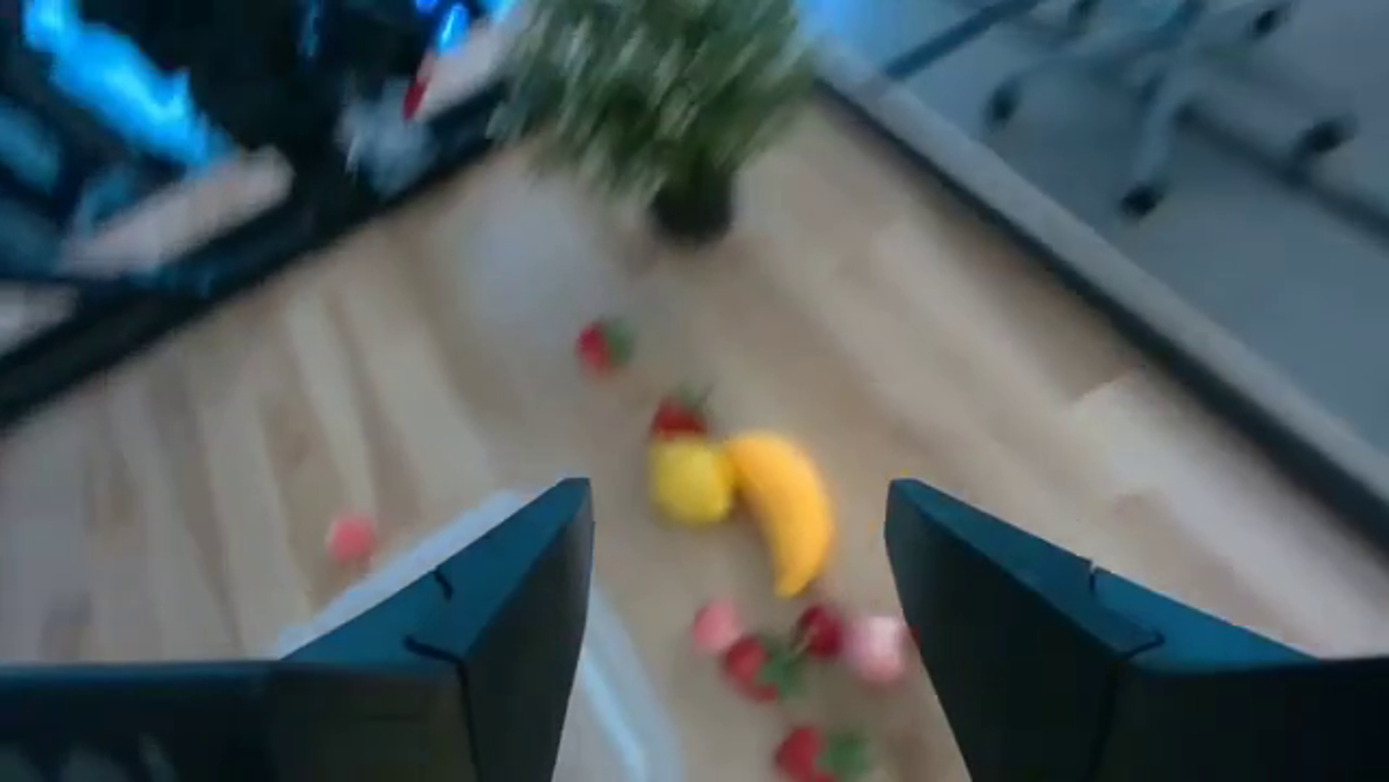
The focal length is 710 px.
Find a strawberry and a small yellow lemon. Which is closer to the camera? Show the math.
Strawberry: at (832, 750), depth ≈ 31.9 cm
Small yellow lemon: at (691, 470), depth ≈ 38.9 cm
Depths: 31.9 < 38.9
Closer: strawberry
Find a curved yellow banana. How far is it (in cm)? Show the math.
Position in the image: (773, 470)
Edge pixels: (762, 432), (813, 577)
Apparent size = √((813 − 762)² + (577 − 432)²) = 154 px
True size ≈ 8.5 cm
Distance from the camera = focal length × true size ÷ apparent size = 710 × 8.5 ÷ 154 = 39.2 cm
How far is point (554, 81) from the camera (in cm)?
37.4
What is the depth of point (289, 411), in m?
0.511
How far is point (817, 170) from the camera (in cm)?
52.9
